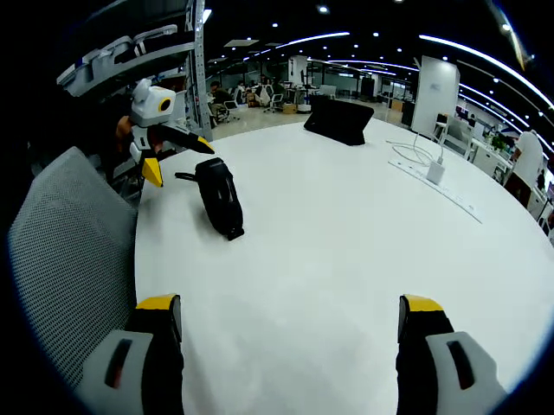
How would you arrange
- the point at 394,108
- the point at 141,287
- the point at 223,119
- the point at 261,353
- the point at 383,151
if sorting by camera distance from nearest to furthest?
the point at 261,353 → the point at 141,287 → the point at 383,151 → the point at 223,119 → the point at 394,108

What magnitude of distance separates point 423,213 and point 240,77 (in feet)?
21.294

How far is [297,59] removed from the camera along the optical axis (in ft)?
15.033

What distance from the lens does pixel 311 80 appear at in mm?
4980

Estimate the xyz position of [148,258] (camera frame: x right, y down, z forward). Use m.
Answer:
(-0.194, 0.067, 0.205)

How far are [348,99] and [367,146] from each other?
19.335ft

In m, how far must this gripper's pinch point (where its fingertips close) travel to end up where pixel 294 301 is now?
0.054

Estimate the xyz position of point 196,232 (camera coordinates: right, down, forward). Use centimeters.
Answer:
(-12.8, 2.9, 24.7)

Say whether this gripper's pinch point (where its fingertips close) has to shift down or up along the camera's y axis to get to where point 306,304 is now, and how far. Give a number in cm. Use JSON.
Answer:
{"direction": "down", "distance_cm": 3.1}

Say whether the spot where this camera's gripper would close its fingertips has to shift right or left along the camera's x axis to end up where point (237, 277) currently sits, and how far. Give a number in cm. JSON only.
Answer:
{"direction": "left", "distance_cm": 5.6}

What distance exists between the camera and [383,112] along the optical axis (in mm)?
4434

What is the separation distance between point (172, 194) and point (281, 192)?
0.226 m

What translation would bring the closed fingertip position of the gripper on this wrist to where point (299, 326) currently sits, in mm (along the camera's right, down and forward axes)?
(10, 46, 25)

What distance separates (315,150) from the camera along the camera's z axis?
1.520 ft

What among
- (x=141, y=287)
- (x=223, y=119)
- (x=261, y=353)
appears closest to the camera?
(x=261, y=353)

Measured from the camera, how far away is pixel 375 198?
30.1 cm

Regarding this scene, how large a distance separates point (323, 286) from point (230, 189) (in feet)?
0.527

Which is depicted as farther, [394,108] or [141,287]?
[394,108]

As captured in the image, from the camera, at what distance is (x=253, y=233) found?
244 mm

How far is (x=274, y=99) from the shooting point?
177.75 inches

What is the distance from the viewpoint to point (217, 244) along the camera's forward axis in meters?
0.229

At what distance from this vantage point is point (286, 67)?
191.72 inches

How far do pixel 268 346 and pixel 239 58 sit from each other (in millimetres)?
6880

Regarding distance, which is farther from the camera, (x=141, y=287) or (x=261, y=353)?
(x=141, y=287)

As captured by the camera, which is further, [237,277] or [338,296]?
[237,277]

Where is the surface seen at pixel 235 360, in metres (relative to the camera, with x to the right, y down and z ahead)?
(-0.045, 0.133, 0.122)
